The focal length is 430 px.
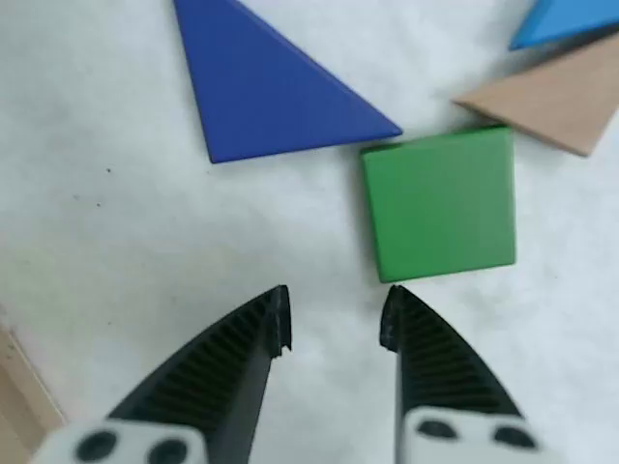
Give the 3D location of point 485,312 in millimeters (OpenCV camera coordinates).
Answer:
(46, 23, 124)

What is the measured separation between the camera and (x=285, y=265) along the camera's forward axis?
12.4 cm

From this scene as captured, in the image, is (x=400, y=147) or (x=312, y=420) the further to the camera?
(x=312, y=420)

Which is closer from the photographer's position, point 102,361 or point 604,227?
point 604,227

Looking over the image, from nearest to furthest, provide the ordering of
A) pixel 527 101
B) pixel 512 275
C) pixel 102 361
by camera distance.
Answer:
pixel 527 101
pixel 512 275
pixel 102 361

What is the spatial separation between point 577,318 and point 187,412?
10.5 cm

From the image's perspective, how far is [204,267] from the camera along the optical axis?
126 millimetres

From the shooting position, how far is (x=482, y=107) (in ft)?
0.321

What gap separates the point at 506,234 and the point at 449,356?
3.4 cm

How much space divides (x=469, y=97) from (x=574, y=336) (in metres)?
0.076

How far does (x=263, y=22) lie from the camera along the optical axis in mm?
97

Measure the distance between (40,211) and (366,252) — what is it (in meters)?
0.093

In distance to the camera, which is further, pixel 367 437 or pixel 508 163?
pixel 367 437

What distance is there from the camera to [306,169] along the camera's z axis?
0.114 metres

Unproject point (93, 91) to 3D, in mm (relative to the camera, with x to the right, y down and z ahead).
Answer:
(-58, -36, 111)

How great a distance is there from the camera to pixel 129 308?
13.3 centimetres

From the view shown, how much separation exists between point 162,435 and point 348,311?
0.066m

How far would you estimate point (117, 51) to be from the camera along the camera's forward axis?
10.8cm

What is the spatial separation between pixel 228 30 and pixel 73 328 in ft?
0.335

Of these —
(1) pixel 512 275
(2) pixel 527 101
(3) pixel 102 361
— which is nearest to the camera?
(2) pixel 527 101

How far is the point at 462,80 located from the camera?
0.104 m

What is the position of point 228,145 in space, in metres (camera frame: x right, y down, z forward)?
(-0.022, -0.021, 0.105)

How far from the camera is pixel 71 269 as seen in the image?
130 millimetres
